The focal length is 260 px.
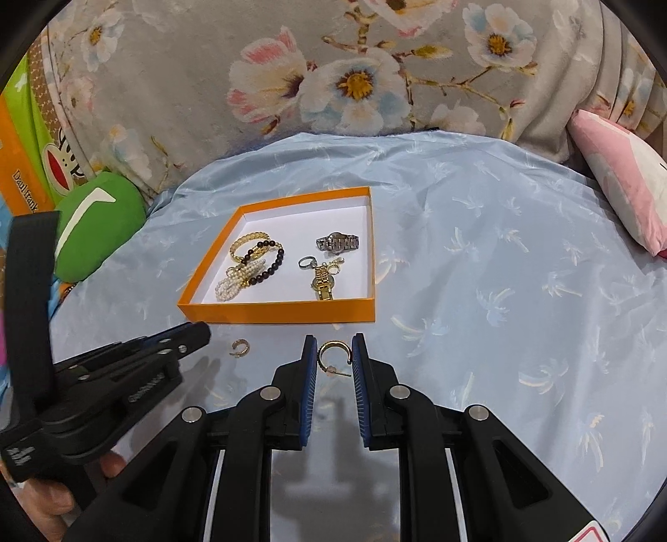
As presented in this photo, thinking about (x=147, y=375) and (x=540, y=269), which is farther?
(x=540, y=269)

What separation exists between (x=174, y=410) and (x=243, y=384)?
0.256 ft

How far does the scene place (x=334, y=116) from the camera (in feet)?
1.470

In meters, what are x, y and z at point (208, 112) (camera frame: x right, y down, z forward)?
(-0.270, -0.357, 0.416)

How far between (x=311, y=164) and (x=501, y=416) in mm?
449

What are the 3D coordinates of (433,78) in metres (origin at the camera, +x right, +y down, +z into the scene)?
(0.188, -0.387, 0.357)

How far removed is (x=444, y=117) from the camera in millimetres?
429

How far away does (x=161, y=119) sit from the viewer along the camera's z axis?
40.2 centimetres

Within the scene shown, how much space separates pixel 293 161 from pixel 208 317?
12.85 inches

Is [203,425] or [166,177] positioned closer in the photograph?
[203,425]

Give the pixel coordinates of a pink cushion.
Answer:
[621, 175]

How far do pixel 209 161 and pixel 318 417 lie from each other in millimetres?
593

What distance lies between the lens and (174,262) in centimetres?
36.5

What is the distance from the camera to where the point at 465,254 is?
10.00 inches

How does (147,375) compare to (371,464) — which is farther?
(371,464)

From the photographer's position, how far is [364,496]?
0.121 m

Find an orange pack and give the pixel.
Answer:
[21, 179]

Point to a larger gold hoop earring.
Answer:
(334, 343)

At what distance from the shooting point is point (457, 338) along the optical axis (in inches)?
7.60

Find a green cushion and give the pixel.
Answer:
[98,225]

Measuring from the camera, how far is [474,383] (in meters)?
0.162
